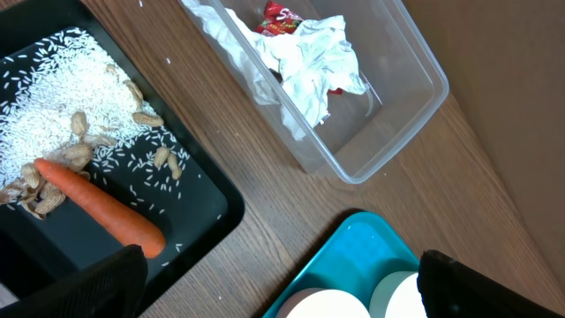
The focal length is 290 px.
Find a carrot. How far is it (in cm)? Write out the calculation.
Position in the image: (128, 226)
Endpoints: (35, 160), (161, 251)
Apparent size = sqrt((161 - 35)^2 + (251 - 160)^2) = 155 px
Real size ≈ 13.9 cm
Distance from the camera = focal length * real size / apparent size = 290 * 13.9 / 155 = 26.0 cm
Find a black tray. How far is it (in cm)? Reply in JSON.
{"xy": [54, 246], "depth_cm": 26.5}
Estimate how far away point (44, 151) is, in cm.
26.5
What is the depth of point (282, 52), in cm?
31.7
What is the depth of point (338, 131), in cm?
39.0
